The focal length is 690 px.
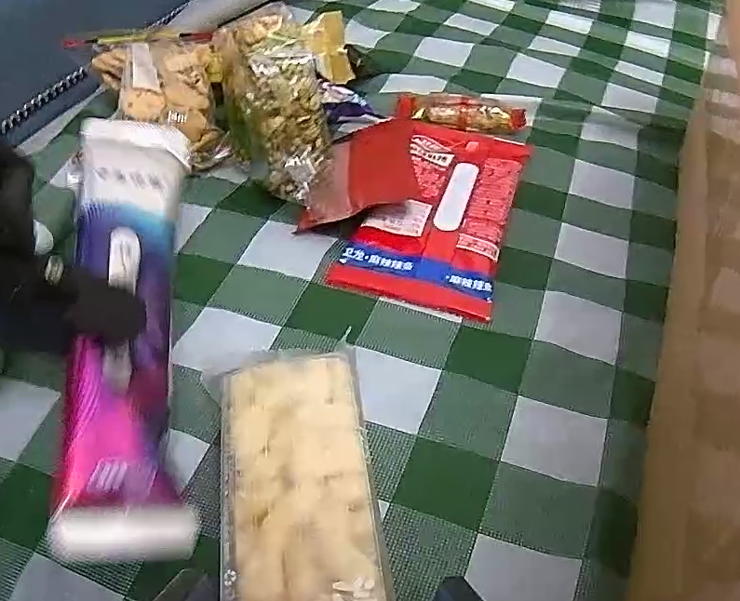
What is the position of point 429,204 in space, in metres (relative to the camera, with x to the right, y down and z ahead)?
(0.027, -0.044, 0.312)

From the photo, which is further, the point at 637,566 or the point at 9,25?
the point at 9,25

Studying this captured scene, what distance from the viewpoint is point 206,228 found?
31.0cm

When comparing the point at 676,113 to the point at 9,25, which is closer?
the point at 9,25

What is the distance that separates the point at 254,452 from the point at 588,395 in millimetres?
142

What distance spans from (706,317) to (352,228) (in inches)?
6.44

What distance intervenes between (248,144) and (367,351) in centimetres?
12.3

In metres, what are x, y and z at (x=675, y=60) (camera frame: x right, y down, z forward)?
(0.230, -0.190, 0.472)

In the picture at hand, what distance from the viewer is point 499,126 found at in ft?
1.245

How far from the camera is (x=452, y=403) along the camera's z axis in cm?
24.1

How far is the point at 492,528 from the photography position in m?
0.205

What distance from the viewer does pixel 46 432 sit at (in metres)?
0.226

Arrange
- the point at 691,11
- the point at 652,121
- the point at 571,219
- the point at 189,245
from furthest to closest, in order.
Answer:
the point at 691,11
the point at 652,121
the point at 571,219
the point at 189,245

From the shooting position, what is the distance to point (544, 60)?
0.444 meters

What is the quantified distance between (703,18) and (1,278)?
566 millimetres

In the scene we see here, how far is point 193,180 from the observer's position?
0.340 metres

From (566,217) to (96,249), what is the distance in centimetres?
22.1

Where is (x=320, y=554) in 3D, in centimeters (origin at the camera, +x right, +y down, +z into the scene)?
(-1.0, 5.1, 13.3)

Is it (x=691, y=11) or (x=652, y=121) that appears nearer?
(x=652, y=121)

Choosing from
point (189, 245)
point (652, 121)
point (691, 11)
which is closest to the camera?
point (189, 245)

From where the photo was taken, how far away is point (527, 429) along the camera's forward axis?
0.234 m

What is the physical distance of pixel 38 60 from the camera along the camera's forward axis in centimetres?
34.1

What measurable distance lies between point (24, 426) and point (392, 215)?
0.175 metres
